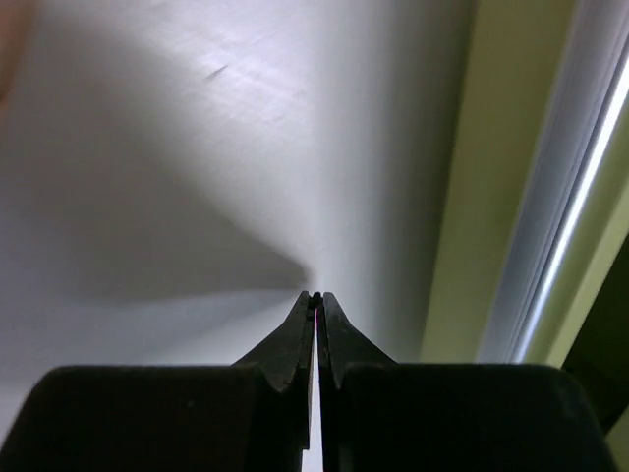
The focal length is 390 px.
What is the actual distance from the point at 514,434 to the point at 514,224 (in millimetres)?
106

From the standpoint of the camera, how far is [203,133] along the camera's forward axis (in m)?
0.111

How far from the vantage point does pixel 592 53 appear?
0.092 m

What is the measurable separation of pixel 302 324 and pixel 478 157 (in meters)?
0.086

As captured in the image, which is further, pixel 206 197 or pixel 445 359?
pixel 445 359

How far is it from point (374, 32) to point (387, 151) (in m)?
0.041

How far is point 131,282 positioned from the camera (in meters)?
0.123

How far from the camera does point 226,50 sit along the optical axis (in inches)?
4.04

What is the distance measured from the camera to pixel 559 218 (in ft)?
0.361

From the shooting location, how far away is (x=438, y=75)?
0.139m

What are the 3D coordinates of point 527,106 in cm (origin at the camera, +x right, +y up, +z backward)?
(6.0, 3.8, -11.1)

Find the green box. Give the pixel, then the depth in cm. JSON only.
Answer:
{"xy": [482, 147], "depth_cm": 13.3}

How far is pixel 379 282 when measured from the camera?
182 mm

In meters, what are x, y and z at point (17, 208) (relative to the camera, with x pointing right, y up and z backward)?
(-0.077, 0.008, -0.098)

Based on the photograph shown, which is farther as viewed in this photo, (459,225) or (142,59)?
(459,225)

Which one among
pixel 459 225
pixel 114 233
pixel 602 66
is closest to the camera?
pixel 602 66

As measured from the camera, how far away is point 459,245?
15.7 cm

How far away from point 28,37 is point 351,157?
9.4 cm
